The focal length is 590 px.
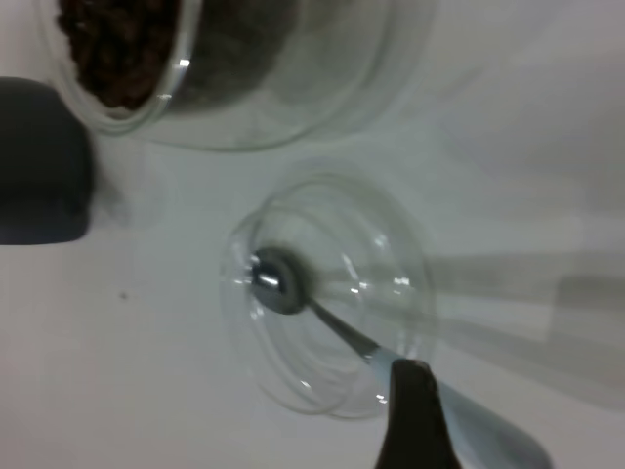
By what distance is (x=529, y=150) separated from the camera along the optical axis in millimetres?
164

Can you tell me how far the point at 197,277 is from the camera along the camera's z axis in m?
0.290

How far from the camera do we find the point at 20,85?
328 millimetres

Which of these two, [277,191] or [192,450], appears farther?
[192,450]

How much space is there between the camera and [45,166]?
1.024 feet

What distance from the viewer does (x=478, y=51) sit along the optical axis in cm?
17.0

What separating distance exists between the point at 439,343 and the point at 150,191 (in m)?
0.176

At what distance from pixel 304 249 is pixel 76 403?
0.897ft

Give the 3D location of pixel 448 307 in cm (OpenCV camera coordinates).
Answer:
(4.5, 2.2, 19.1)

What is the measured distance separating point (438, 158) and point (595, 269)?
2.17 inches

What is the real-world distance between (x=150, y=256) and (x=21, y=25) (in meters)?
0.185

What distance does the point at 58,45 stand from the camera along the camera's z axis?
0.181 meters

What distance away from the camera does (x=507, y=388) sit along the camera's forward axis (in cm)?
18.1

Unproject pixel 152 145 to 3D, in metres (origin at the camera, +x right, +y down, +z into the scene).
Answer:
(-0.077, -0.047, 0.298)

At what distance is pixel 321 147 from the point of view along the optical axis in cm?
21.9

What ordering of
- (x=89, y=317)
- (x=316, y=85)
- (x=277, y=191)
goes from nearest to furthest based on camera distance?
(x=316, y=85), (x=277, y=191), (x=89, y=317)

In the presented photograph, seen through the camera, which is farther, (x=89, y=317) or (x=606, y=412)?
(x=89, y=317)

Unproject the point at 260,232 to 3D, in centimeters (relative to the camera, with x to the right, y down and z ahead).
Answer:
(-2.0, -0.3, 25.1)

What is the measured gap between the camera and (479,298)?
7.20 inches

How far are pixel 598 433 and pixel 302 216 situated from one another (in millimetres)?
123

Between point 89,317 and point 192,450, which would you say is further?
point 89,317

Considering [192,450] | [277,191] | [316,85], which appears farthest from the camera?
[192,450]

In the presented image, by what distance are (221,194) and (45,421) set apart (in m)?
0.317
